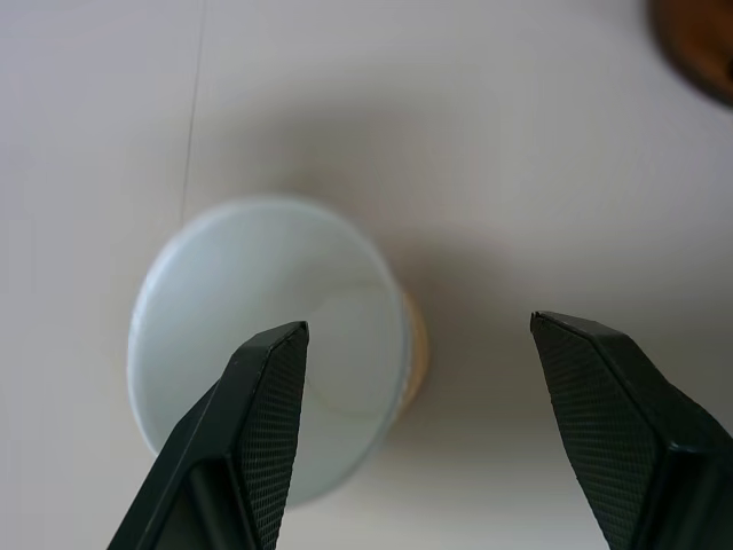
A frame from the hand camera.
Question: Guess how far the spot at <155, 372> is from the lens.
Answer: 12.9 centimetres

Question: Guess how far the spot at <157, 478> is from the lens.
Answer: 5.9 centimetres

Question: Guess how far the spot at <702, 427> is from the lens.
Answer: 6.1 centimetres

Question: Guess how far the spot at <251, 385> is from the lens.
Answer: 7.1 centimetres

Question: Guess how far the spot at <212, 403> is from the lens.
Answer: 6.8 centimetres

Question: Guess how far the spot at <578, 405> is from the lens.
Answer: 8.1 centimetres

